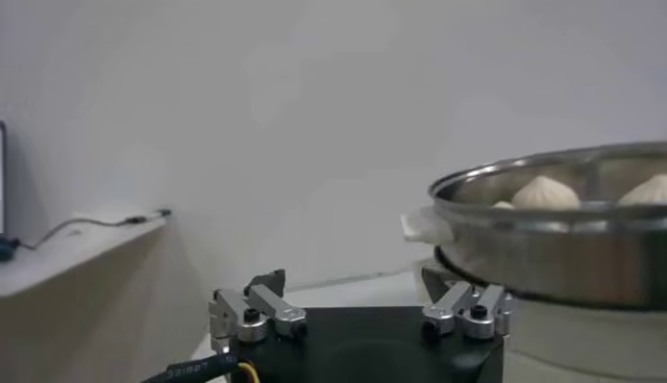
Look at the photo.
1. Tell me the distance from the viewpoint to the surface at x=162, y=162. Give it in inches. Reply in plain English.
The depth is 27.1 inches.
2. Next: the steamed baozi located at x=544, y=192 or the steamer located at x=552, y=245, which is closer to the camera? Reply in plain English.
The steamer is nearer the lens.
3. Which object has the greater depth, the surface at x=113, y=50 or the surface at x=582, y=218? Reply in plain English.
The surface at x=113, y=50.
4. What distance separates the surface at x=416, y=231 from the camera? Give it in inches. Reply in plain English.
13.2 inches or so.
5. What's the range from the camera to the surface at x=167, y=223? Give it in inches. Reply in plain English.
Close to 27.8 inches.
